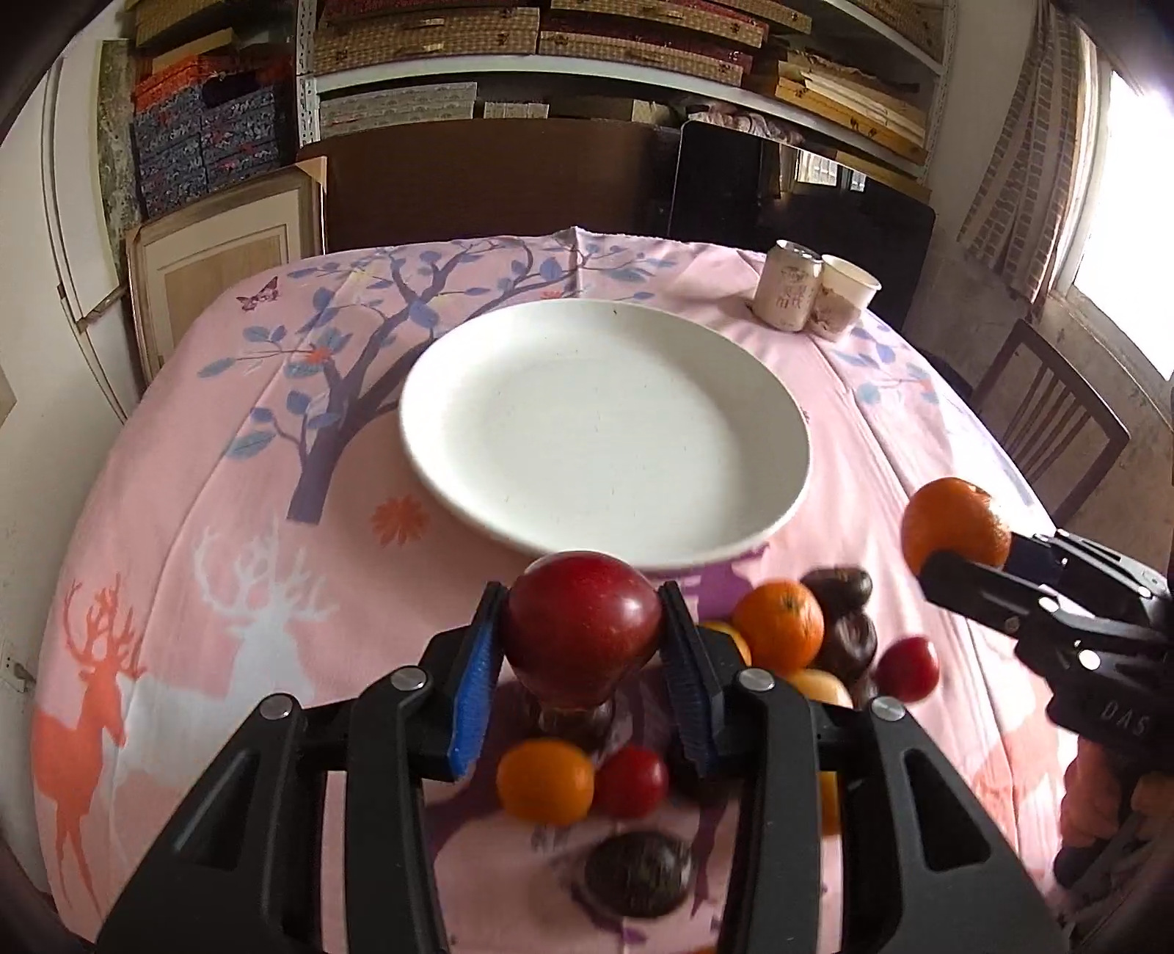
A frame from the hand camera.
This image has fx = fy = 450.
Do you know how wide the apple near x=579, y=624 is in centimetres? 3.8 cm
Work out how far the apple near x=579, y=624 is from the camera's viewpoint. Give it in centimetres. 9.4 cm
